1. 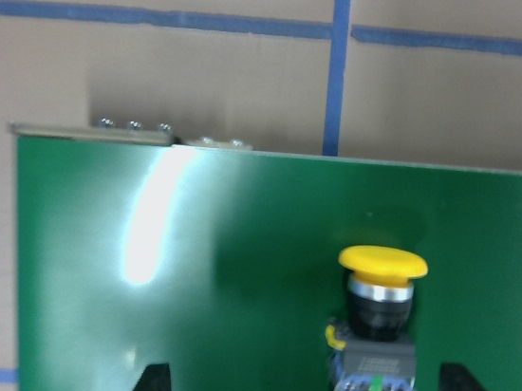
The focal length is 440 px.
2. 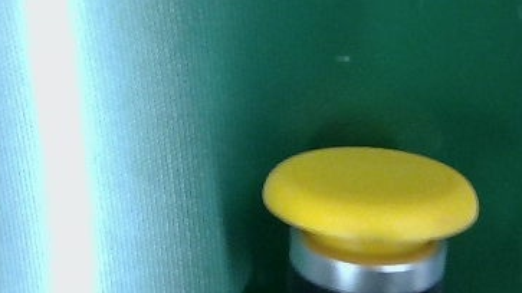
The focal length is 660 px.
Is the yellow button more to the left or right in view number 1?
Right
